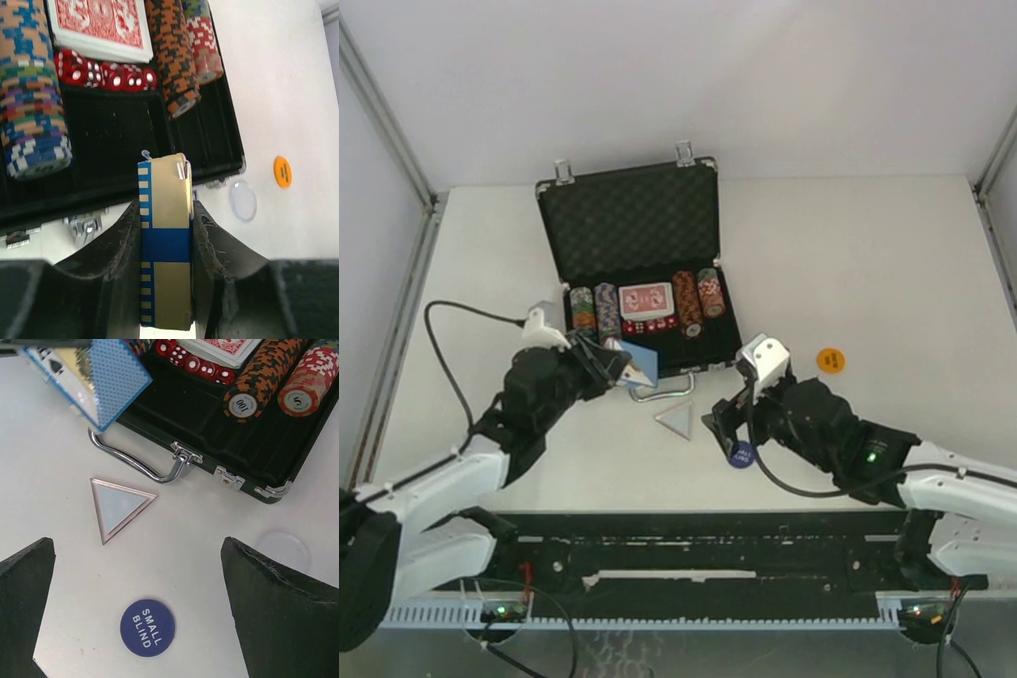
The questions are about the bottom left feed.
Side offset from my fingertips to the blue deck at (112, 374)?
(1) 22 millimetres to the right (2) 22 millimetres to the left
2
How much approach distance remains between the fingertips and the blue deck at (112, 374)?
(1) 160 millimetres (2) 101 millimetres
1
